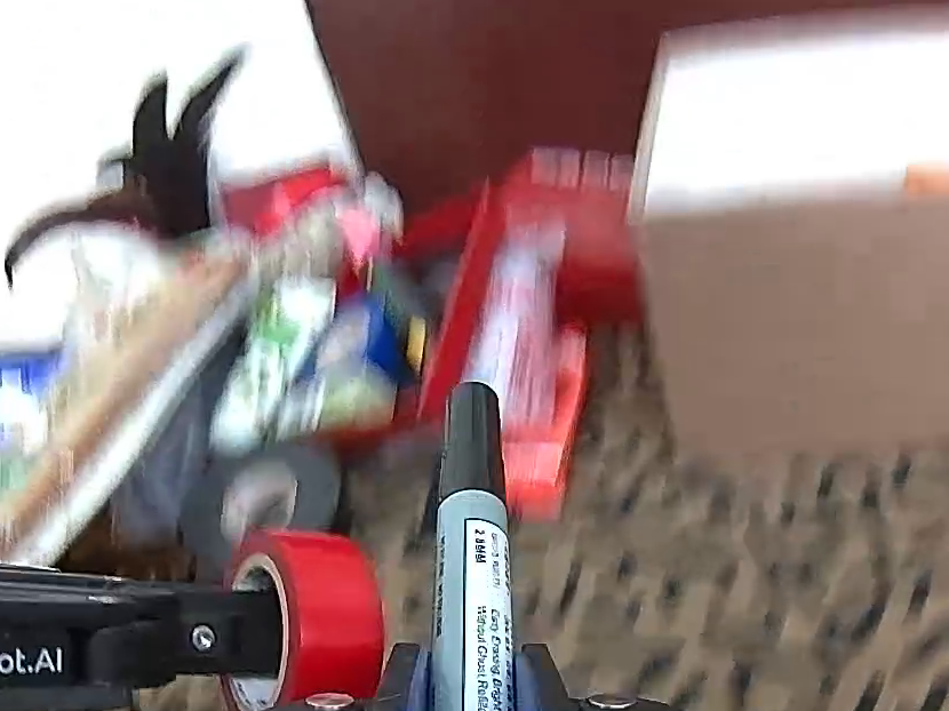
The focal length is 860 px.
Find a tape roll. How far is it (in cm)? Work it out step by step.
Location: (288, 485)
Endpoints: (179, 535), (339, 470)
Size in the image = √((339 - 179)² + (535 - 470)²) = 173 px
Real size ≈ 7.9 cm
Distance from the camera = focal length × real size / size in the image = 860 × 7.9 / 173 = 39.3 cm
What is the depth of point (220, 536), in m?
0.361
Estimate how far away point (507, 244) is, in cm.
42.6
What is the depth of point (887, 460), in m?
0.309
